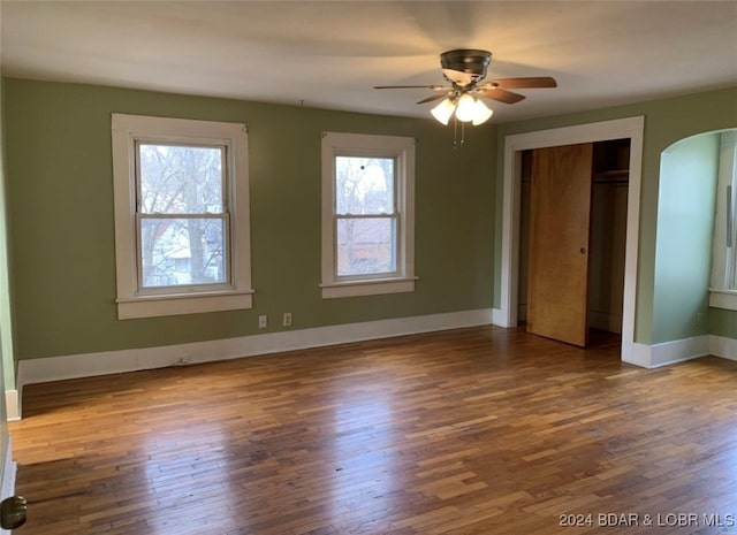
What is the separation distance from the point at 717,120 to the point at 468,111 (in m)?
2.26

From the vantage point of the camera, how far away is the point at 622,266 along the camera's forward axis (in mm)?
6148

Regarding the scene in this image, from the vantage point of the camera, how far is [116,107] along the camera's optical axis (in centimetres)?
440

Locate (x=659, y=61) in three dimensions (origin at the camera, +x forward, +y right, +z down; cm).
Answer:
(346, 178, -126)

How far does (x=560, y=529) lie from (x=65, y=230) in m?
3.93

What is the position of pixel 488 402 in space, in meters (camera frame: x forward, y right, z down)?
(4.01, 0.86, 0.96)

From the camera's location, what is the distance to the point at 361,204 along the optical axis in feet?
18.6

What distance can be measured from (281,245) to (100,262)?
153 centimetres

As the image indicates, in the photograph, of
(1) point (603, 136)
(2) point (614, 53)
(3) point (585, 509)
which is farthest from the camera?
(1) point (603, 136)

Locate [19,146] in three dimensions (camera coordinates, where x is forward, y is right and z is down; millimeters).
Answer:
(4105, -2546, -881)

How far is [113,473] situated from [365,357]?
8.45 feet

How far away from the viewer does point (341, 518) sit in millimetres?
2521

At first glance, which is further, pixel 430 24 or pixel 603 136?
pixel 603 136

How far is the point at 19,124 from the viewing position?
4.09m

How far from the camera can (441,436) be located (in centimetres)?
340

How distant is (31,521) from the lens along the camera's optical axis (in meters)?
2.46

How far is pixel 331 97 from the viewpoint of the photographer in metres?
4.67

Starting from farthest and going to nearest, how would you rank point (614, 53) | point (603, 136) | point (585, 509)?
point (603, 136)
point (614, 53)
point (585, 509)

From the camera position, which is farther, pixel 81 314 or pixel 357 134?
pixel 357 134

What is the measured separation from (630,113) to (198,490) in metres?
4.45

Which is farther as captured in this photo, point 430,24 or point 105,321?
point 105,321

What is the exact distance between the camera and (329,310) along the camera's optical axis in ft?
18.2

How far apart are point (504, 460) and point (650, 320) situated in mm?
2489
